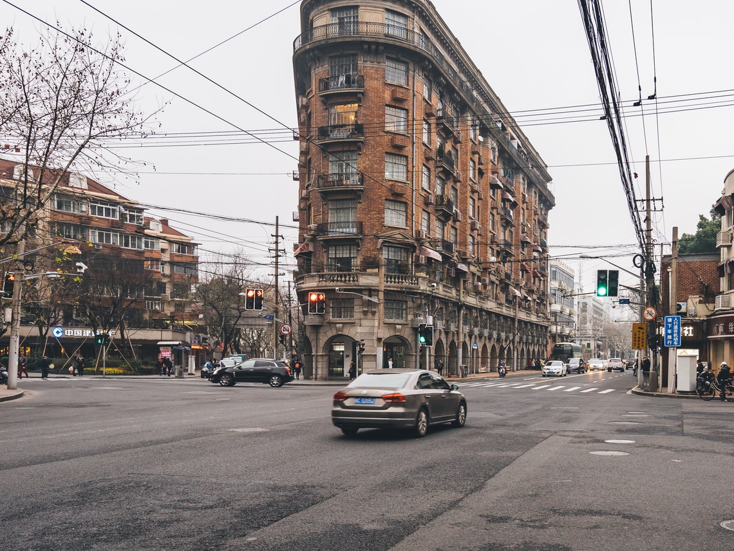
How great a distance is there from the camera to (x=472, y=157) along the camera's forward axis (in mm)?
69683

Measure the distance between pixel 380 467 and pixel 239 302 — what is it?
56774mm

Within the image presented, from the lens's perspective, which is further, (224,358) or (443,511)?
(224,358)

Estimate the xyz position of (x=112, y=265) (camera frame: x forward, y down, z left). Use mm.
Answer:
(64973, -850, 21903)

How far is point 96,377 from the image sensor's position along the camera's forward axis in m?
57.5

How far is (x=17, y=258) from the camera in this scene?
25486 millimetres

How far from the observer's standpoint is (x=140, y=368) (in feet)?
213

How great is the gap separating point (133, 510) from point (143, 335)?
69517 mm

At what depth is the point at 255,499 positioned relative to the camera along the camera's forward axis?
323 inches

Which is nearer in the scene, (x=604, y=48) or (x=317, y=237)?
(x=604, y=48)

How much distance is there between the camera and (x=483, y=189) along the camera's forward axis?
240 ft

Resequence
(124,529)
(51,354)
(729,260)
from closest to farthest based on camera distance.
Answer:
1. (124,529)
2. (729,260)
3. (51,354)

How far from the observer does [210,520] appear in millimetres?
7200

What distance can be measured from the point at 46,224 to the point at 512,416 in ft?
167

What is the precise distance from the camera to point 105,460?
36.5 ft

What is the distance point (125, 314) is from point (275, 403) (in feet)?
159

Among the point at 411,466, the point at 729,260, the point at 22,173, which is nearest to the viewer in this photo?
the point at 411,466

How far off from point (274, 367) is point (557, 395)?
17.3 m

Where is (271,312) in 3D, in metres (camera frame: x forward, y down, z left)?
(73.80, 3.64, 9.40)

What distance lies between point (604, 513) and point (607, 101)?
31.6 feet

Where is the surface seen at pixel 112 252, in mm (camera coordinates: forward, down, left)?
(71005, -2078, 23860)

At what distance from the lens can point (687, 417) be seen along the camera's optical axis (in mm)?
20697

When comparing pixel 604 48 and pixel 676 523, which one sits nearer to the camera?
pixel 676 523
